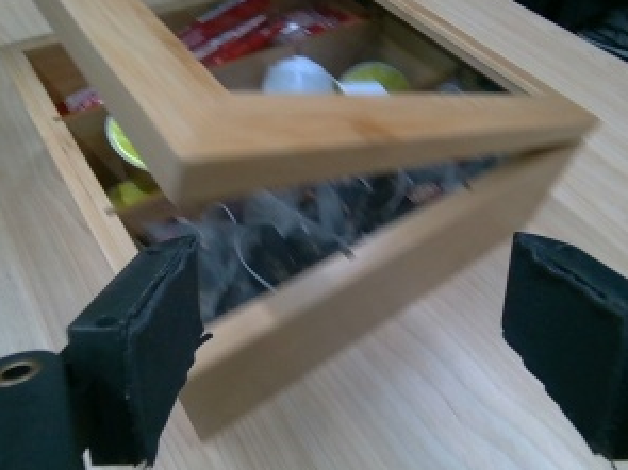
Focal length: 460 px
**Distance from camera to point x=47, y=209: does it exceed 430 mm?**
No.

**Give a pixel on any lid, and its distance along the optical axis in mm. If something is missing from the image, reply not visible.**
x=331, y=135, 135 mm

